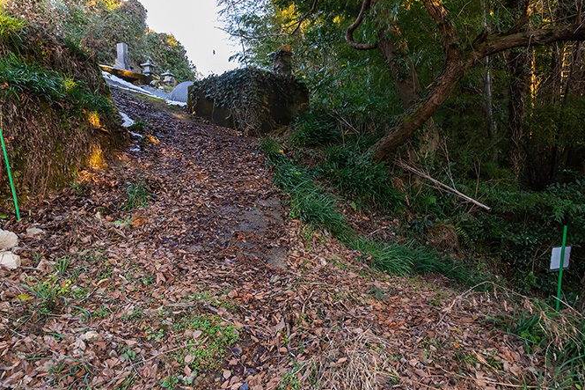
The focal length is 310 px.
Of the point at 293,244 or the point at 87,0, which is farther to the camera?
the point at 87,0

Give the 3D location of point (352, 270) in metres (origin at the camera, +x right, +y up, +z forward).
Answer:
(0.66, -0.83, 3.36)

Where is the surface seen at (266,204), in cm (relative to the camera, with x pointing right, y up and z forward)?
(-37, -14, 432)

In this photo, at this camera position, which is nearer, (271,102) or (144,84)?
(271,102)

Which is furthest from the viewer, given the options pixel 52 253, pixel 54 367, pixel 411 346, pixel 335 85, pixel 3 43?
pixel 335 85

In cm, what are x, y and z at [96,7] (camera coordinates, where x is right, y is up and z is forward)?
(-809, 772, 1274)

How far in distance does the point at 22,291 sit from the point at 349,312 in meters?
2.45

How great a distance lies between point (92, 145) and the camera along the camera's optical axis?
12.6 ft

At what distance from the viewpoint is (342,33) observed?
5.88 metres

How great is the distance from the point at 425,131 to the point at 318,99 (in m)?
2.63

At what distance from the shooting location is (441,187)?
5.17 meters

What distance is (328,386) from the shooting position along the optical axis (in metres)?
1.90

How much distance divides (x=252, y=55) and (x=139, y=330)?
862cm

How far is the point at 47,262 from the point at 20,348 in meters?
0.82

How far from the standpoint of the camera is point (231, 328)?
2.30 metres

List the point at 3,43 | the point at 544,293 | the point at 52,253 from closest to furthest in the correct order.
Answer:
the point at 52,253 → the point at 3,43 → the point at 544,293

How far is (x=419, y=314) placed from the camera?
8.45 ft

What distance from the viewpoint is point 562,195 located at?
4646 millimetres

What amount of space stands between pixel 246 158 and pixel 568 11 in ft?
17.8

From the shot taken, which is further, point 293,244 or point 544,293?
point 544,293

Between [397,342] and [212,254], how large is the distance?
192 cm

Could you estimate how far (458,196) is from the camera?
5.10 meters

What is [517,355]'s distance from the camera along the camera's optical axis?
206 cm
